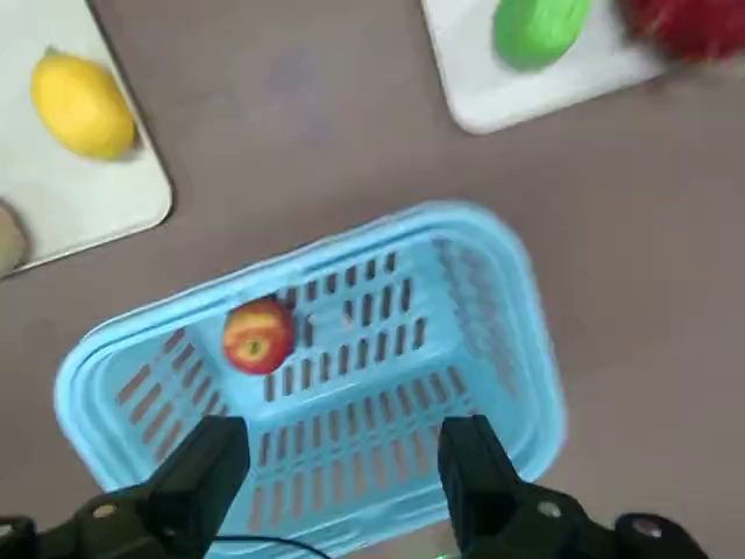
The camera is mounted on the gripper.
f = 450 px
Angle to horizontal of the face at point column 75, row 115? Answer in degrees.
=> 6°
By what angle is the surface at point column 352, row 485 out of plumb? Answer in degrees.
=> 6°
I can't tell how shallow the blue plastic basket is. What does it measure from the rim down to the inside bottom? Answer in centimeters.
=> 17.8 centimeters
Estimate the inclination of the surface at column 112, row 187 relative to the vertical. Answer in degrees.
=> 89°
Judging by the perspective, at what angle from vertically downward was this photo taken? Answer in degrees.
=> 18°
